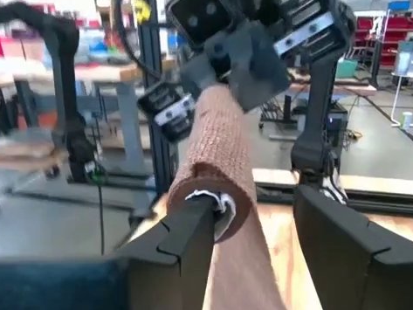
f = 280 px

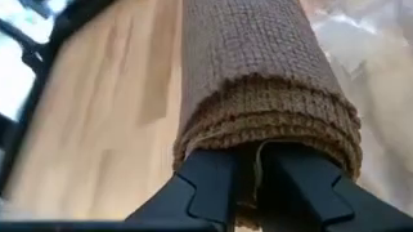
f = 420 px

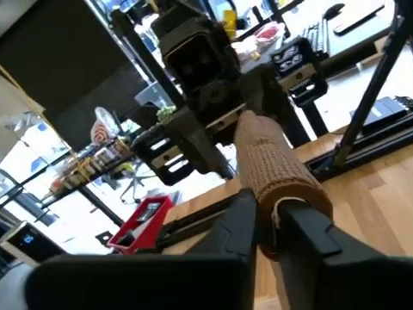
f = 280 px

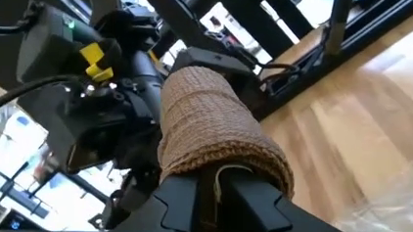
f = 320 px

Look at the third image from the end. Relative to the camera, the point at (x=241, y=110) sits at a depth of 3.5 inches.
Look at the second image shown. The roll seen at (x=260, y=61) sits 3.8 inches from the camera.
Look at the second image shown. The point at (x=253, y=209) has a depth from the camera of 3.8 inches.
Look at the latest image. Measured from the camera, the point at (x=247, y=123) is 4.1 inches away.
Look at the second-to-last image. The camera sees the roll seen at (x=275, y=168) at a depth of 4.1 inches.
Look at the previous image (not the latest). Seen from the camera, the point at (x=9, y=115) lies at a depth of 150.6 inches.
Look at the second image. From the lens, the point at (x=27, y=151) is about 20.8 inches away.
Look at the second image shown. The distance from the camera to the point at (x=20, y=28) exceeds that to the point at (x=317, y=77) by 112.1 inches.
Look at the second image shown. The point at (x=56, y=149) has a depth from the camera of 18.7 inches.
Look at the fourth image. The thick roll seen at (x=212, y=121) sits 4.0 inches from the camera.
